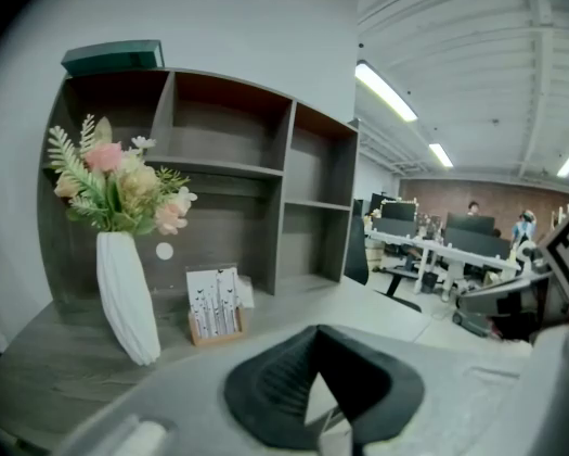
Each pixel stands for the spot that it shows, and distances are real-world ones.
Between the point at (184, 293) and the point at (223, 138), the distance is 44.9 cm.
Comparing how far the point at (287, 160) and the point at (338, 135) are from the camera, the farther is the point at (338, 135).
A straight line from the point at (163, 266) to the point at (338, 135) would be 70.4 cm long.
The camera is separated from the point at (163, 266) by 42.0 cm.
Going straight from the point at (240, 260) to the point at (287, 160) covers 32.6 cm.
